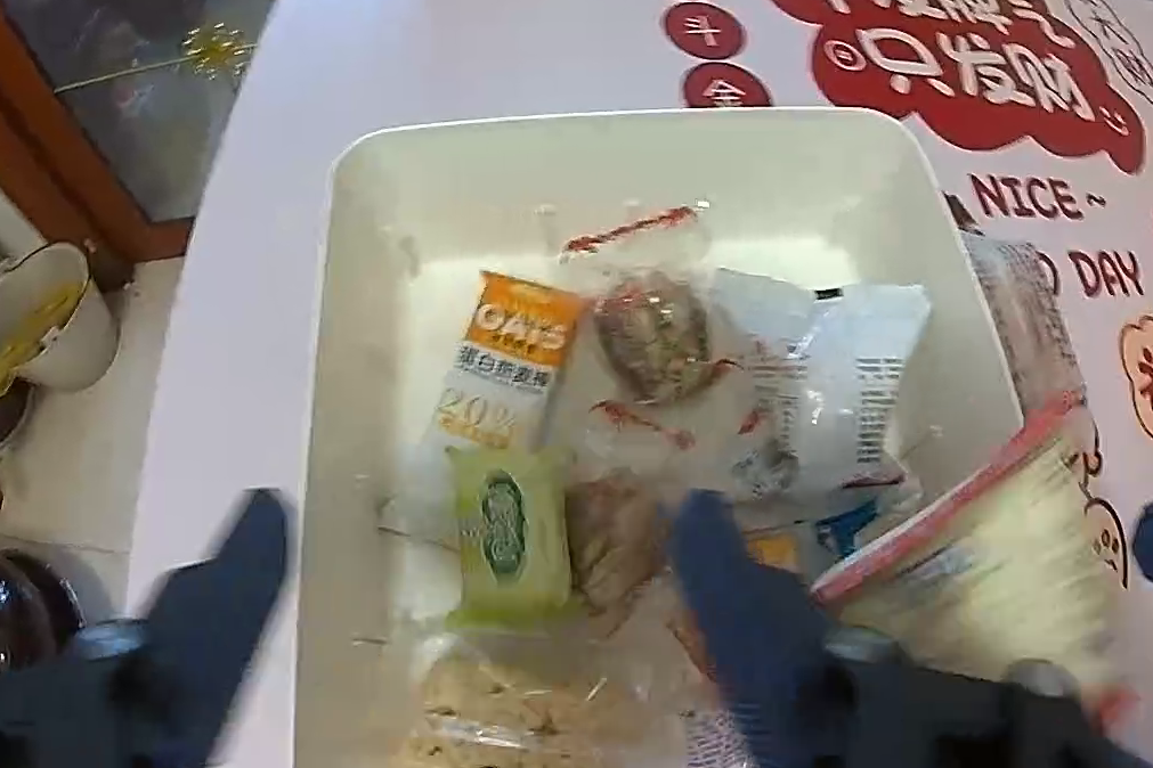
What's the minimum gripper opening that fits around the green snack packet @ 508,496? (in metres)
~0.039 m
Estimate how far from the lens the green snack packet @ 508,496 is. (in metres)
~0.247 m
